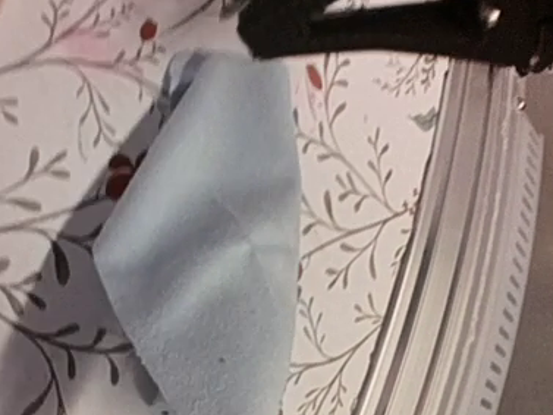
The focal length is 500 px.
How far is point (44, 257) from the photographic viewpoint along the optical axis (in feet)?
0.39

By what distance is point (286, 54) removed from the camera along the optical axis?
0.418 ft

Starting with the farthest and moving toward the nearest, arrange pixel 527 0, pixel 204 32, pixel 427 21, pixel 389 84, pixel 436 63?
pixel 436 63 → pixel 389 84 → pixel 204 32 → pixel 427 21 → pixel 527 0

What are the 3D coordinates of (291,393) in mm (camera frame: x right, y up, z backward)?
(6, -66, -168)

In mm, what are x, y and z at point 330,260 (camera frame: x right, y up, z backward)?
(20, -20, -186)

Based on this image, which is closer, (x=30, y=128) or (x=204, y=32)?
(x=30, y=128)

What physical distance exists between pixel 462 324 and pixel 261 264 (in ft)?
0.51

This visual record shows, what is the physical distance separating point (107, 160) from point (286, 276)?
6.0 centimetres

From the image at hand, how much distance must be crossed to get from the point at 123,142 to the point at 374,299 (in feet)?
0.39

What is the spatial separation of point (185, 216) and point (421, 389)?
0.15 meters

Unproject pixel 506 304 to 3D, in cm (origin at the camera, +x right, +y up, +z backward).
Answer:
(13.9, -5.6, -27.6)

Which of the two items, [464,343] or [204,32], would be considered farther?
[464,343]

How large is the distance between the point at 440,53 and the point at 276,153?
2.48 inches

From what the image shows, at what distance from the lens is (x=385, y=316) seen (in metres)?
0.20

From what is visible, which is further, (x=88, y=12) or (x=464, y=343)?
(x=464, y=343)

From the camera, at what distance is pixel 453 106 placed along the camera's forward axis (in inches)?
10.19

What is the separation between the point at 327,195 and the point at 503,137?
167mm

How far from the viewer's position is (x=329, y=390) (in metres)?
0.18

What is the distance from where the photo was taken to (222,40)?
164mm

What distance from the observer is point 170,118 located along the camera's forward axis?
0.15m

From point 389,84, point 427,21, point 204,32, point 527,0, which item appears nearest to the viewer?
point 527,0

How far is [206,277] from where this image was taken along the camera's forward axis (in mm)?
124

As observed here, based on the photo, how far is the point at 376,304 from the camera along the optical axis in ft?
0.66
